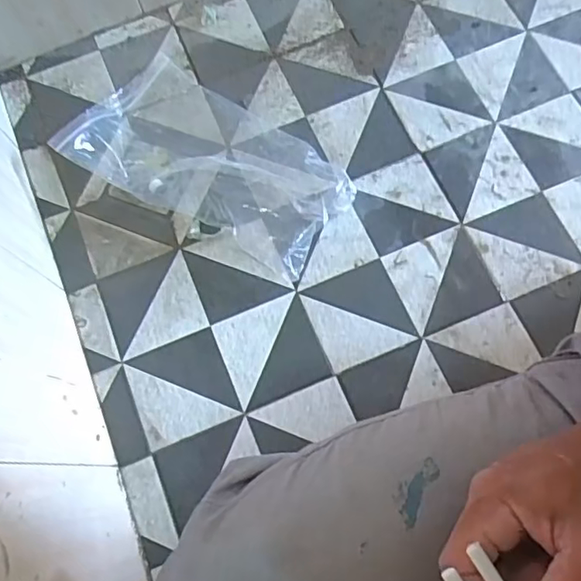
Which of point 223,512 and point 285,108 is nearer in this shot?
point 223,512

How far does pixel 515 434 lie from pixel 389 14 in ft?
2.554

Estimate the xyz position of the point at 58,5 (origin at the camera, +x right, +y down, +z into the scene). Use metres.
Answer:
(-0.359, -0.440, 0.877)

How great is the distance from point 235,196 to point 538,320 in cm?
44.5

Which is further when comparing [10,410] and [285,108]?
[285,108]

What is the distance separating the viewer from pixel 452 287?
30.35 inches

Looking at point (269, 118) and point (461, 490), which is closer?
point (461, 490)

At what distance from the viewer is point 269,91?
894 millimetres

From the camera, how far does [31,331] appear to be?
61.7 cm

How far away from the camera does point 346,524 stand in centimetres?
35.6

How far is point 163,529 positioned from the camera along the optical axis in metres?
0.679

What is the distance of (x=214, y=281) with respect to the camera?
793mm

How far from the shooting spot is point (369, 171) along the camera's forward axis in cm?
83.7

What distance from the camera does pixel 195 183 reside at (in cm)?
78.7

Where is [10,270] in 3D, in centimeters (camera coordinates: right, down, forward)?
(-31.0, -2.2, 62.9)

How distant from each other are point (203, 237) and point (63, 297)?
0.209 meters

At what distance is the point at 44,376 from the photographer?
607mm

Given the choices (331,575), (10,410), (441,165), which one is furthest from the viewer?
(441,165)

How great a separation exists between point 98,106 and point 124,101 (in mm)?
43

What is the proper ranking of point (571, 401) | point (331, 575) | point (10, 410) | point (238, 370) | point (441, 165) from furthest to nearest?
point (441, 165) > point (238, 370) > point (10, 410) > point (571, 401) > point (331, 575)

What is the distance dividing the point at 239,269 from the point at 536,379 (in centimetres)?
45.9

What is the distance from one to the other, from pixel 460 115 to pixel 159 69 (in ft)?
1.581

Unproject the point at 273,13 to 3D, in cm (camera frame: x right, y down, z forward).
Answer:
(-2.8, -46.1, 94.5)
